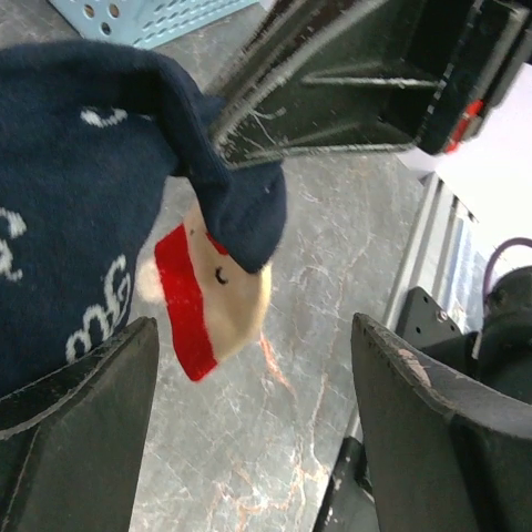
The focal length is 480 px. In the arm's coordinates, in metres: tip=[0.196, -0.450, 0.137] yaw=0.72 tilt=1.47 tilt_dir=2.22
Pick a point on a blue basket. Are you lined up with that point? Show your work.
Blue basket: pixel (136, 22)
Going straight down, the gripper lands at: (227, 343)
Gap right in the picture ≈ -0.041 m
Gap up in the picture ≈ 0.230 m
Picture right, in the arm's axes = (cos(yaw), sin(yaw)) = (cos(0.72), sin(0.72)) = (0.752, 0.659)
Picture up, in the arm's axes = (-sin(yaw), cos(yaw)) = (-0.659, 0.752)
Move = gap right × picture right + gap up × picture up = -0.041 × (0.752, 0.659) + 0.230 × (-0.659, 0.752) = (-0.182, 0.146) m
Goal = tip + move = (0.196, -0.450) + (-0.182, 0.146) = (0.014, -0.304) m
Length of the move = √((-0.182)² + 0.146²) = 0.233 m
Lined up (within 0.02 m)? 0.233 ≥ 0.02, so no
